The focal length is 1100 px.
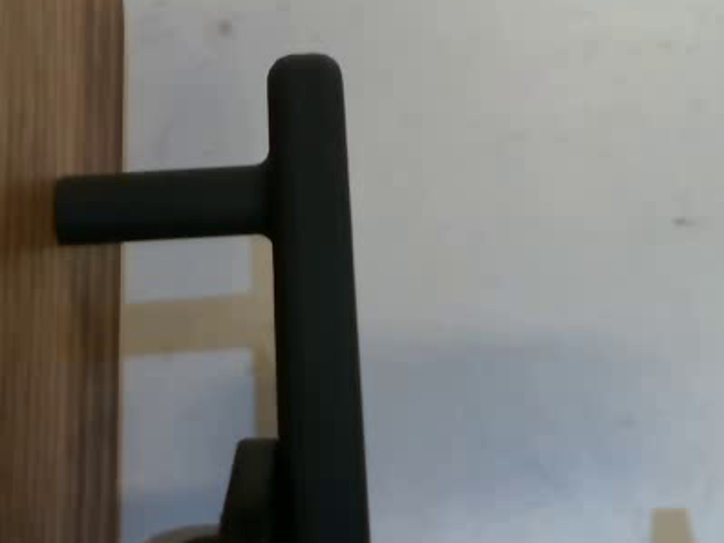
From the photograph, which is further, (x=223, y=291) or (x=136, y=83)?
(x=136, y=83)

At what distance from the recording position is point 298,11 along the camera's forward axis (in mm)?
293

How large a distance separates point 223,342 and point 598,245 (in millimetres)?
92

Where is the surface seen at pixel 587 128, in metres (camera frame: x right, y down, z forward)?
(0.056, -0.035, 0.278)

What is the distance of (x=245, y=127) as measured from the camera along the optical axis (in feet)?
0.925

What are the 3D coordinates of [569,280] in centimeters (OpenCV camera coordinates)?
(4.9, 0.2, 26.4)

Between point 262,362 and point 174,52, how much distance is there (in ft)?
0.291

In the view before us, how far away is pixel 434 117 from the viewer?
0.920 ft

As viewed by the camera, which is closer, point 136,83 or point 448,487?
point 448,487

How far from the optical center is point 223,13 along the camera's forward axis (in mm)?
293

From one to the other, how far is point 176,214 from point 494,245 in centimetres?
9.1

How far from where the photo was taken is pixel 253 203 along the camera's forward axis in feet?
0.670

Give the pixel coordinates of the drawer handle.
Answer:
[317, 330]

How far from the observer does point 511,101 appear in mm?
281

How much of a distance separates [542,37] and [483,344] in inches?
3.30

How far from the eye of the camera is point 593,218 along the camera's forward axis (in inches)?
10.60

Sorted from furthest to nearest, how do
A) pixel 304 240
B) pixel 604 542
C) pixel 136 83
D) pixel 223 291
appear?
1. pixel 136 83
2. pixel 223 291
3. pixel 604 542
4. pixel 304 240

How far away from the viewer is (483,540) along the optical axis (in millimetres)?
245
